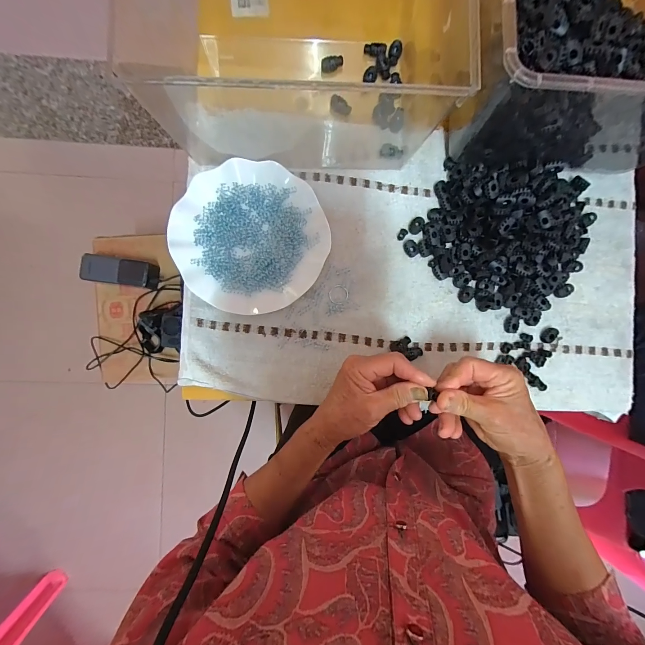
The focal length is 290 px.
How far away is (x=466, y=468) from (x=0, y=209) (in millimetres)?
1357

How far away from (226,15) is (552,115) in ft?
1.349

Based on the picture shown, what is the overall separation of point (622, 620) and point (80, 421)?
5.354 feet

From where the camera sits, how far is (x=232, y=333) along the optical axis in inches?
14.62

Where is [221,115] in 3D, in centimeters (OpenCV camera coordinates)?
(-12.7, -26.2, 36.8)

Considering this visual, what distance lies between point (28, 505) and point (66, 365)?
19.68 inches

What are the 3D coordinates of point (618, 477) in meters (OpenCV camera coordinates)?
(0.593, 0.311, 0.583)

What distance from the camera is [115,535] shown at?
1247 millimetres

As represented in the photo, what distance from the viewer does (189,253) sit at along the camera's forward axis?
35.3 centimetres

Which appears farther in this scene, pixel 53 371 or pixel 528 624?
pixel 53 371

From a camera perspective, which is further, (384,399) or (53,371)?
(53,371)

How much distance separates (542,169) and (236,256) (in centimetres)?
39.3

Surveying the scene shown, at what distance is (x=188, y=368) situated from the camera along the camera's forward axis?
0.365m

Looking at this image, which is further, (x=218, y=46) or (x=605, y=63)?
(x=218, y=46)

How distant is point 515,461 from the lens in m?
0.295

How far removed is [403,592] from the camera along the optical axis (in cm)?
22.2

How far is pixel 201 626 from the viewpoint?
0.618 ft

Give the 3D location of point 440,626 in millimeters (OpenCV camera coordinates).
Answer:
(82, 212, 202)

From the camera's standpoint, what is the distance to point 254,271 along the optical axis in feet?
1.194

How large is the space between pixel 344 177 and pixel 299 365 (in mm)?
251

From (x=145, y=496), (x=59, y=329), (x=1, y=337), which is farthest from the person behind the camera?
(x=145, y=496)

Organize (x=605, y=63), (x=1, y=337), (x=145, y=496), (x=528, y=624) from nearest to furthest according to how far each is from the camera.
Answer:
(x=528, y=624) < (x=605, y=63) < (x=1, y=337) < (x=145, y=496)

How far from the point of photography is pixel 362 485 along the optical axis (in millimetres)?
325
